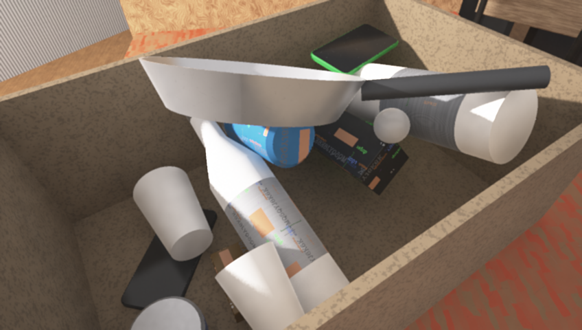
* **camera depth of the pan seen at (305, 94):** 0.301 m
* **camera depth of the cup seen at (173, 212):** 0.453 m
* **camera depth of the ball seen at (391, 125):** 0.413 m
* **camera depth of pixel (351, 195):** 0.564 m
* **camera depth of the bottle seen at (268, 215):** 0.396 m
